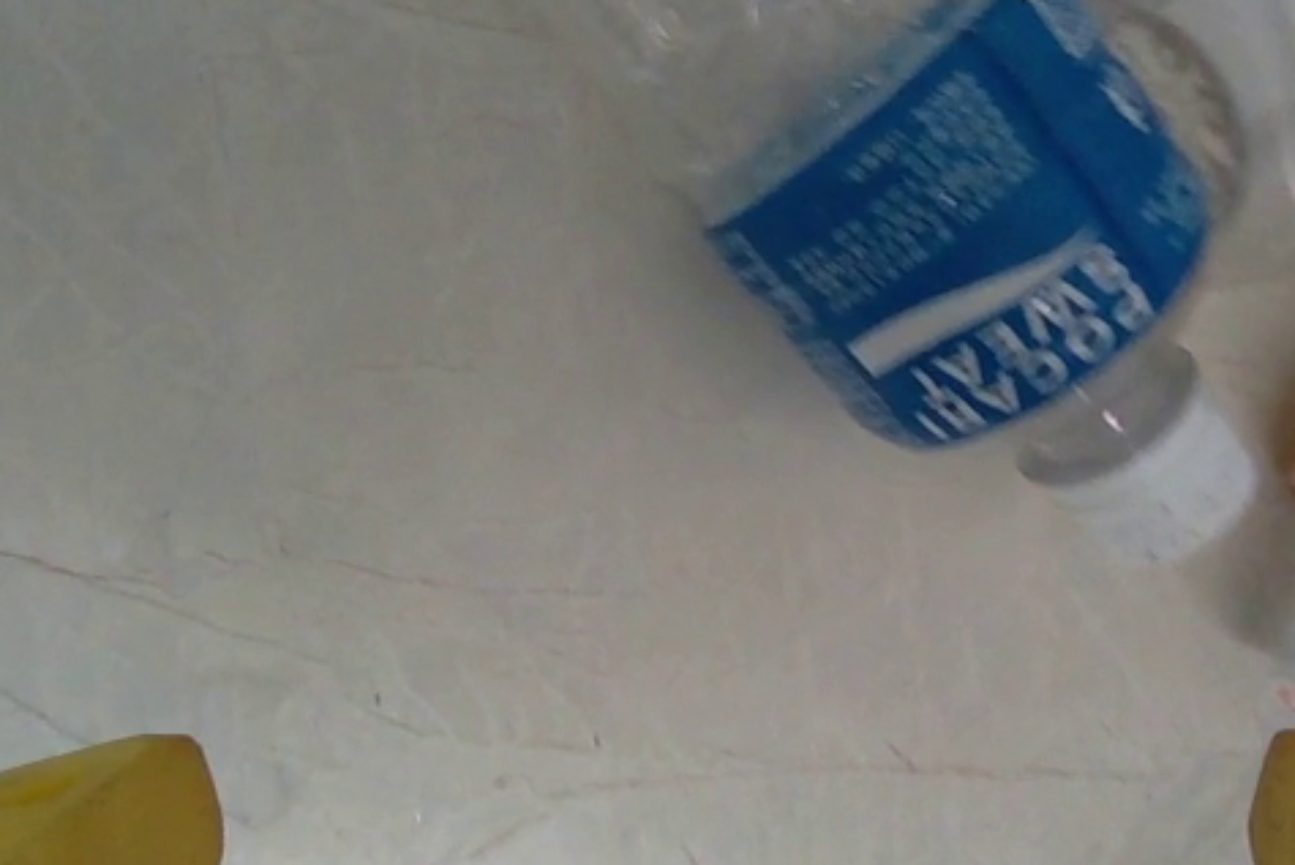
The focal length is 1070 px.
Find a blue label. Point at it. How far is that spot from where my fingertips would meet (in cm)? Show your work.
Where the fingertips would meet: at (732, 793), depth ~ 9.3 cm
Blue label: at (985, 222), depth ~ 13.5 cm
Ahead = object depth - fingertip depth = 13.5 - 9.3 = 4.2 cm
Right of the fingertips ~ 3.2 cm
Down from the fingertips ~ -5.6 cm
Straight-line distance = sqrt(ahead**2 + right**2 + down**2) = sqrt(4.2**2 + 3.2**2 + (-5.6)**2) = 7.7 cm
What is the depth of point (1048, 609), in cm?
21.0
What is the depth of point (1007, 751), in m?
0.21
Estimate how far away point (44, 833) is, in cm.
7.2
